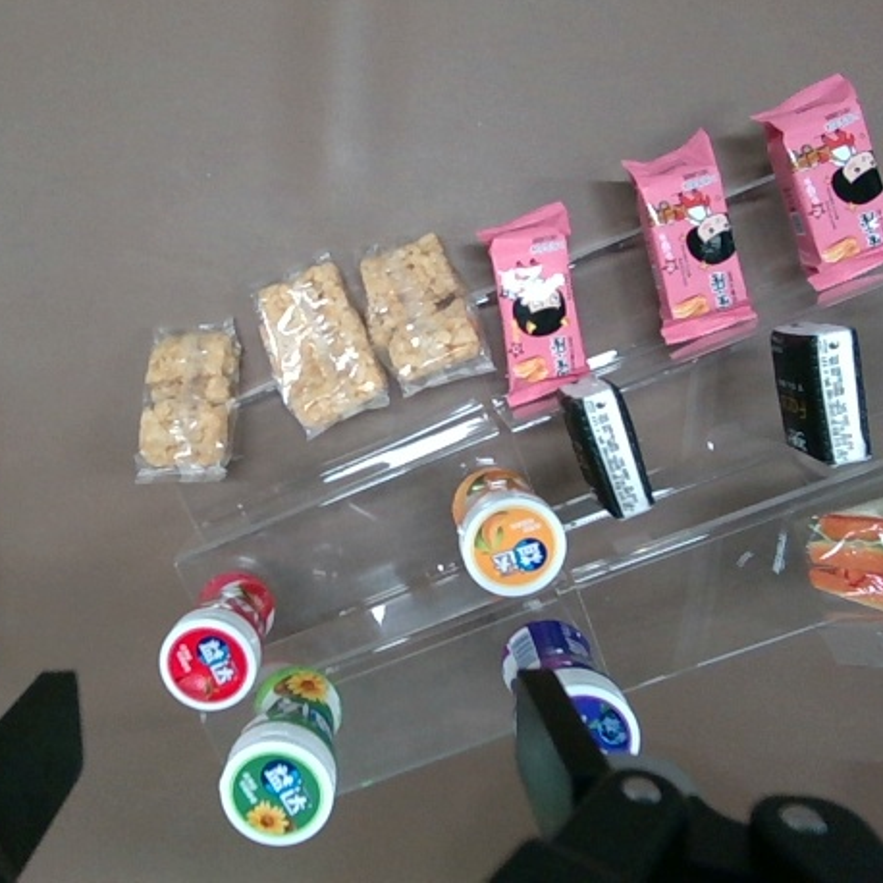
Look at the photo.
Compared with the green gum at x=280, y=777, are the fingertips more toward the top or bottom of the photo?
The fingertips are closer to the top edge than the green gum at x=280, y=777.
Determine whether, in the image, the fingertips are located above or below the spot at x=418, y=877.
In the image, the fingertips are above the spot at x=418, y=877.
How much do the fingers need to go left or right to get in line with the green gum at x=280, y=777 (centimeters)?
2.5 cm left or so.
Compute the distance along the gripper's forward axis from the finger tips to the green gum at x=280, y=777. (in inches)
Roughly 7.1 in.
